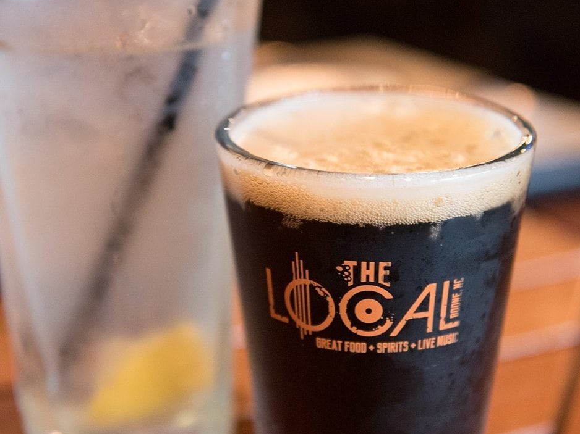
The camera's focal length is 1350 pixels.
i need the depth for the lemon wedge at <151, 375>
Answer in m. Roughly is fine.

Roughly 0.42 meters.

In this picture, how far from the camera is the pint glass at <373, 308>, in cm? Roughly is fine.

About 34 centimeters from the camera.

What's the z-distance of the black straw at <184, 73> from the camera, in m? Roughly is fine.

Its depth is about 0.39 meters.

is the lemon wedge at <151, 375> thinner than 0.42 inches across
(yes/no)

No

